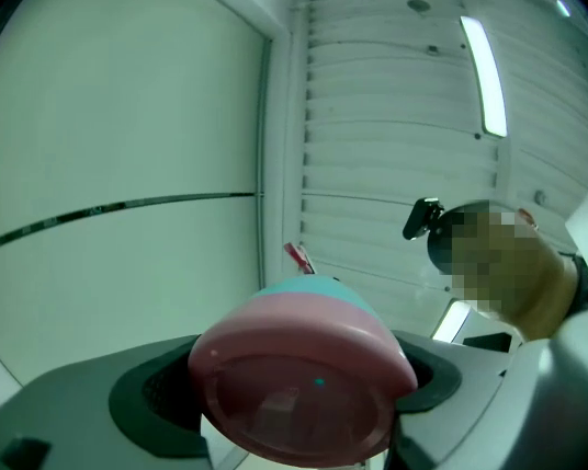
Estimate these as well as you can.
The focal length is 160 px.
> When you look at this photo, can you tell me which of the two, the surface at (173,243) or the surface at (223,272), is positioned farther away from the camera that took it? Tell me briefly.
The surface at (223,272).
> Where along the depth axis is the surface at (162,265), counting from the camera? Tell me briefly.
It's about 87 centimeters away.
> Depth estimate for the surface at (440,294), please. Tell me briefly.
Maybe 128 centimeters.
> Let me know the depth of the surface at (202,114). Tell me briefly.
Roughly 95 centimeters.
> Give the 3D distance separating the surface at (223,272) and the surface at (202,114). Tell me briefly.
About 125 centimeters apart.
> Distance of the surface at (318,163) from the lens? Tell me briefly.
167 centimeters, roughly.
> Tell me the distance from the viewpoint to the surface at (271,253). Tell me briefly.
It's about 176 centimeters away.
